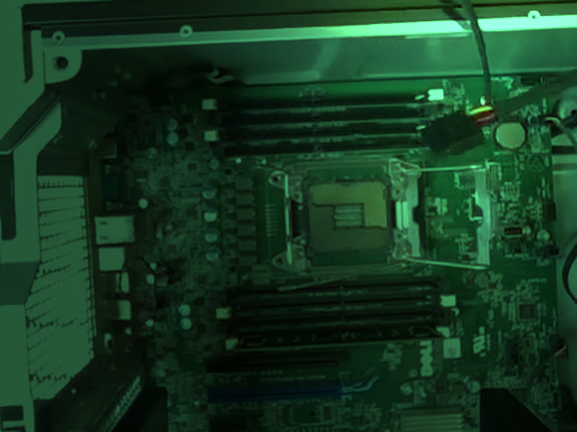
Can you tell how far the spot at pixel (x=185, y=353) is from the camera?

36.2 cm

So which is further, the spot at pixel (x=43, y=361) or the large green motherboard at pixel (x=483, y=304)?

The large green motherboard at pixel (x=483, y=304)

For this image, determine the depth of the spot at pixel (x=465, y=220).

35.9 cm

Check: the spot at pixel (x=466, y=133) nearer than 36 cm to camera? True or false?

True

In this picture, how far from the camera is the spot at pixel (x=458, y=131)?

21.9 cm

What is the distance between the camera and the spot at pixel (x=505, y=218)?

36.0 cm

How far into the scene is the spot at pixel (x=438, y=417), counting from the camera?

36.3 cm

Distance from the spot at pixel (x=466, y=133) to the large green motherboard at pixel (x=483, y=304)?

18.5 cm

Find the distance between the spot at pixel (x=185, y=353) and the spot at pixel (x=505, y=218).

23.6 cm

